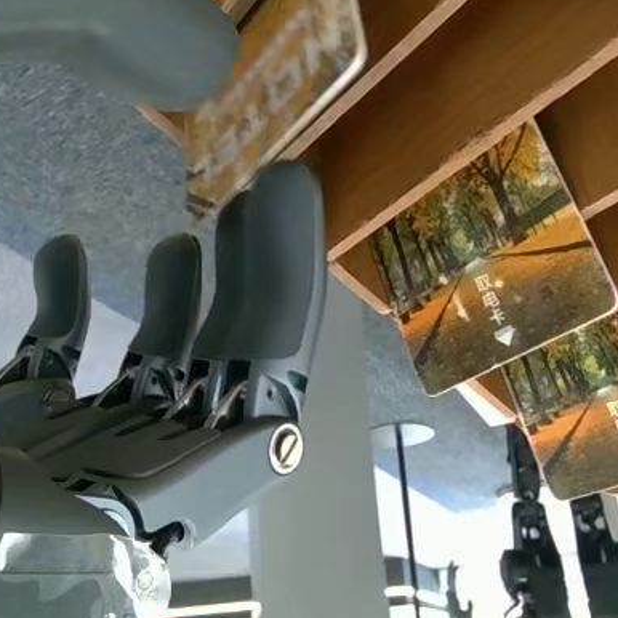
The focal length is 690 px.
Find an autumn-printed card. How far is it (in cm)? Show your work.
Location: (489, 256)
Edges: (391, 303), (579, 212)
Size in the image = √((579 - 391)² + (303 - 212)²) = 209 px
Physical size ≈ 4.9 cm
Depth = focal length · physical size / size in the image = 690 · 4.9 / 209 = 16.2 cm
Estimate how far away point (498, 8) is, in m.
0.145
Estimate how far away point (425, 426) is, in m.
2.683
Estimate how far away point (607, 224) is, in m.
0.162
